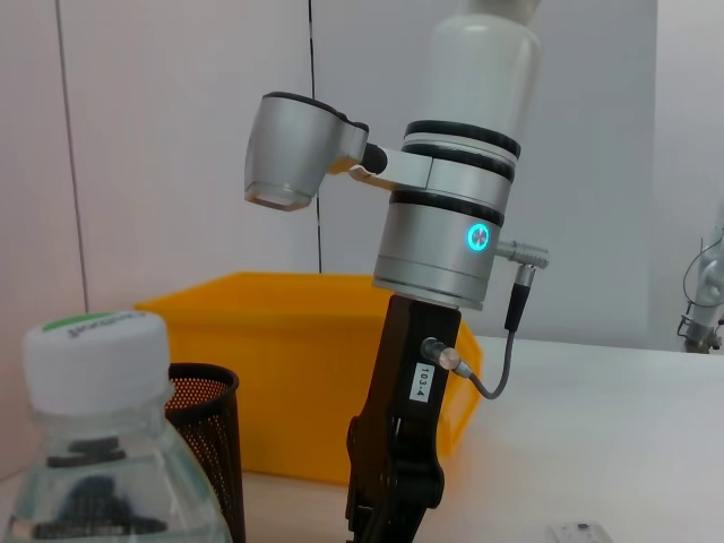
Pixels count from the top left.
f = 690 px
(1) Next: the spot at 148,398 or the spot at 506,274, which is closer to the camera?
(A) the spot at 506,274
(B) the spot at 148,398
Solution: (B) the spot at 148,398
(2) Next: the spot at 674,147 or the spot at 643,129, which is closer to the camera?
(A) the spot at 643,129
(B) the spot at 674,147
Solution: (A) the spot at 643,129
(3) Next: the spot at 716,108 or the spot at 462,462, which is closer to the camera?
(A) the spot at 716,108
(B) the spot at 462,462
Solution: (B) the spot at 462,462
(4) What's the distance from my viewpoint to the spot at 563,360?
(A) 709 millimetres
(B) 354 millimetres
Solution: (A) 709 millimetres
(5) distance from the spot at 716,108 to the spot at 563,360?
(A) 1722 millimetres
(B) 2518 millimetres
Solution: (A) 1722 millimetres
